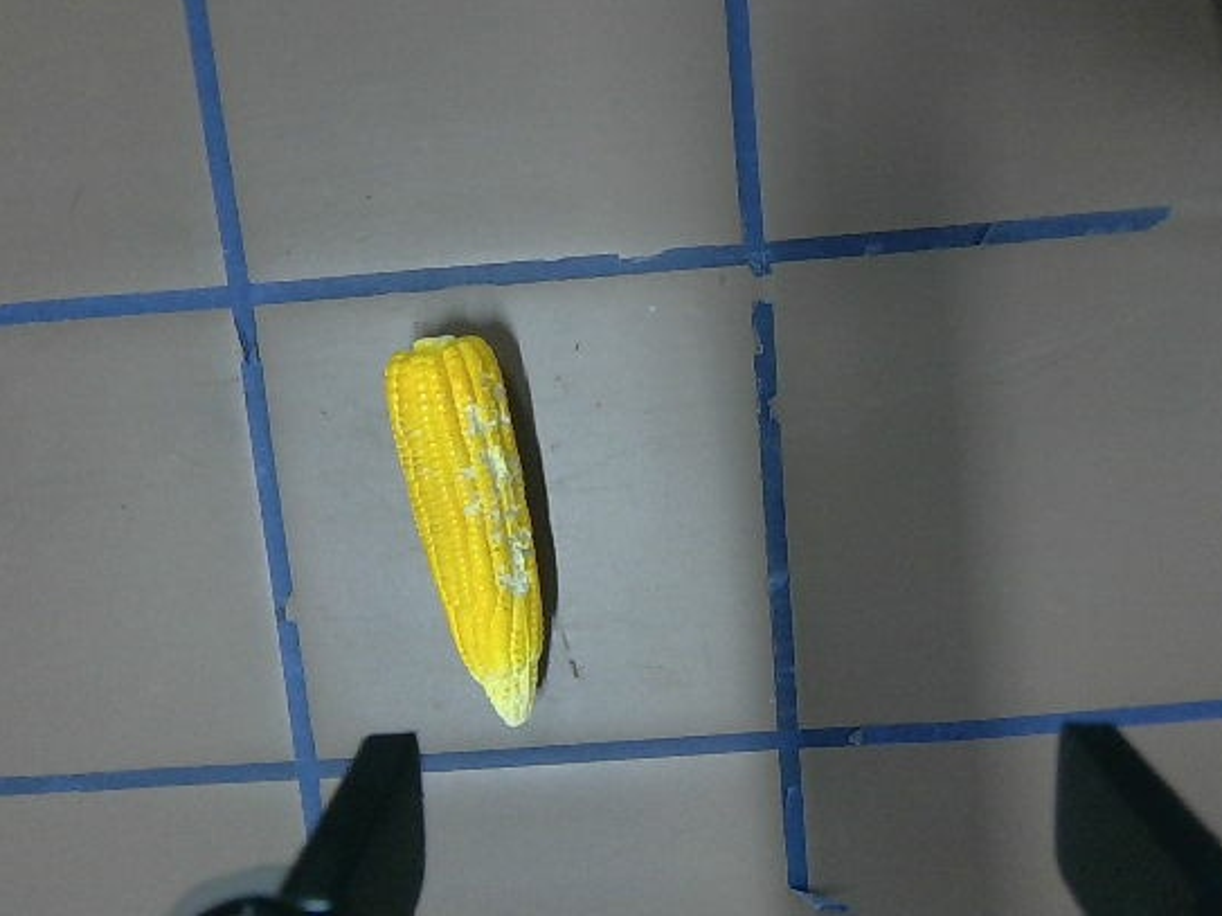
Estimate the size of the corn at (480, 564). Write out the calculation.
Physical span: about 18.6 cm
Edges: (435, 338), (512, 725)
Span in pixels = sqrt((512 - 435)^2 + (725 - 338)^2) = 395 px
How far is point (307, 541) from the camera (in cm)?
50.1
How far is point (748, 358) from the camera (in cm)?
48.0
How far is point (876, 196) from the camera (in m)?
0.466
